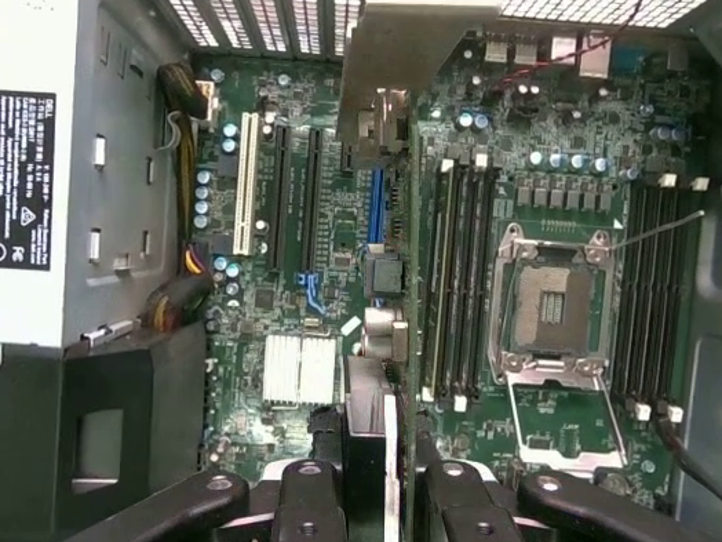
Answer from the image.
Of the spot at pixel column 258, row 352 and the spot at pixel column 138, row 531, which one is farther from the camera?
the spot at pixel column 258, row 352
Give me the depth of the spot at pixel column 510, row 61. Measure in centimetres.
33.4 centimeters
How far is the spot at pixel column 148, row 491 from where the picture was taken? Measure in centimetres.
23.0 centimeters
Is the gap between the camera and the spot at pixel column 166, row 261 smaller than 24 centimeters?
no
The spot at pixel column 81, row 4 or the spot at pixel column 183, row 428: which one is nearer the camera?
the spot at pixel column 81, row 4
